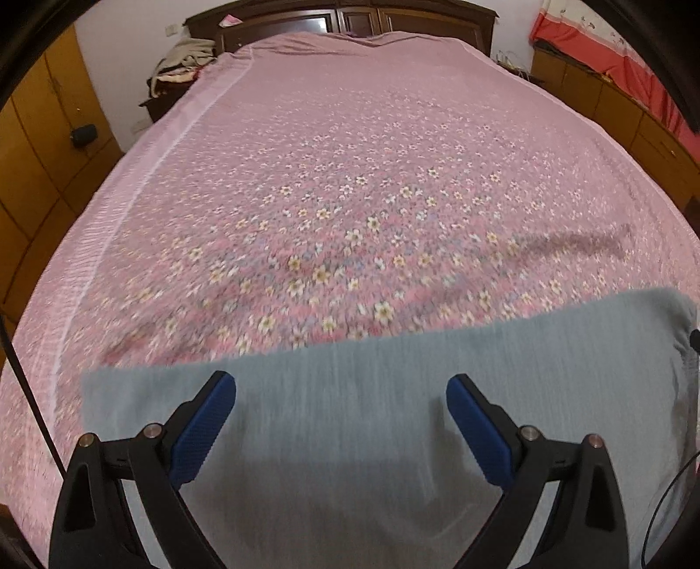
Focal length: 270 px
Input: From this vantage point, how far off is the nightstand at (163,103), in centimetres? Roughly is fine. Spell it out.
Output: ninety-nine centimetres
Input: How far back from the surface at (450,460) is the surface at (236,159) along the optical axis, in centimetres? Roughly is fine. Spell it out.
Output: sixteen centimetres
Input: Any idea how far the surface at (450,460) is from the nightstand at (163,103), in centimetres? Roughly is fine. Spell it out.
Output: one hundred eighty-three centimetres
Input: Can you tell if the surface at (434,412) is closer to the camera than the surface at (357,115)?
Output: yes
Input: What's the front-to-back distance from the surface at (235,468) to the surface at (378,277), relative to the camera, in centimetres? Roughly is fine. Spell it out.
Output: five centimetres
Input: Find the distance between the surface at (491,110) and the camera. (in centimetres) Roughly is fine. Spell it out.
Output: thirty-four centimetres
